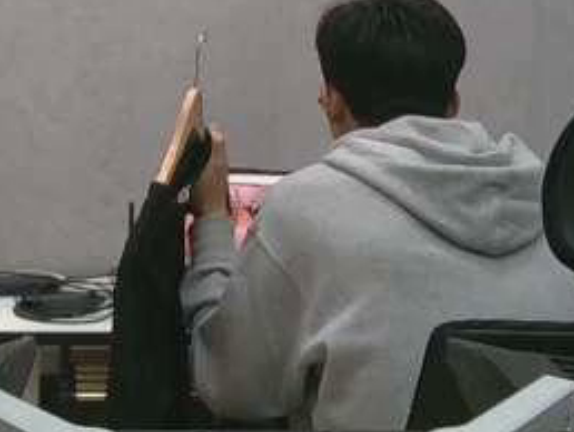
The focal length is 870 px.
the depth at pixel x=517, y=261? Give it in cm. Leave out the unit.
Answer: 100.6
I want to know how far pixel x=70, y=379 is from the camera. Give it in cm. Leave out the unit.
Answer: 147.9
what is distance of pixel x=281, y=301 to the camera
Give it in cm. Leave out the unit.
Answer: 100.3
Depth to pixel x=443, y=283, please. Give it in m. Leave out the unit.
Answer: 0.961
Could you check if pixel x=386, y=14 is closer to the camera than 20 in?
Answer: no
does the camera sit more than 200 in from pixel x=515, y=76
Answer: no
